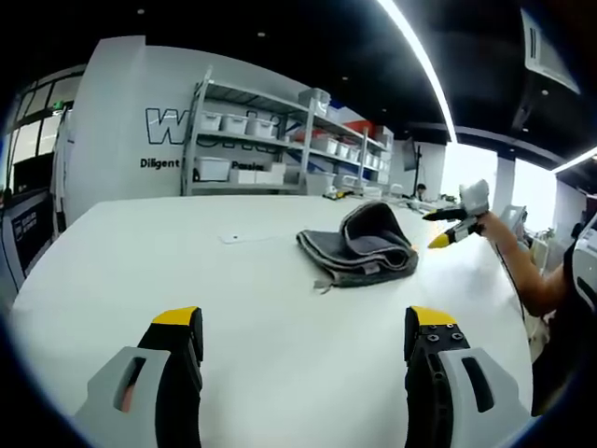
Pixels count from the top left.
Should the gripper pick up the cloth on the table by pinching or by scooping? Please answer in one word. Pinching
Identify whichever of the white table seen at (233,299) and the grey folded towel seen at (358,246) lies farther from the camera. grey folded towel
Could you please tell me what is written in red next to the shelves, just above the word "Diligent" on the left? Those letters are outlined in dark blue, not red.
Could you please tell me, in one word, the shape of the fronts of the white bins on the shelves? Rectangular
